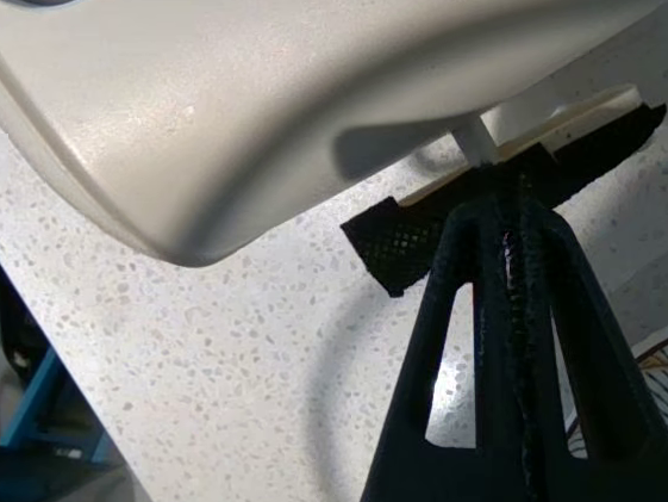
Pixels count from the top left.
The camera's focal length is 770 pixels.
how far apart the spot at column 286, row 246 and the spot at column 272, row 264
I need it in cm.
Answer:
Roughly 1.0 centimeters
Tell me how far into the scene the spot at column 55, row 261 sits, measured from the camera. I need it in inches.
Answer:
Roughly 12.9 inches
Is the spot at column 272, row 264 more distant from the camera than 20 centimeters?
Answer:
Yes
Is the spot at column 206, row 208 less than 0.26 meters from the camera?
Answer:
Yes
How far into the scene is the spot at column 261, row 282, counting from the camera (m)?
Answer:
Roughly 0.313 meters
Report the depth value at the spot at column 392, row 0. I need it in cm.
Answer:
Roughly 10.6 centimeters
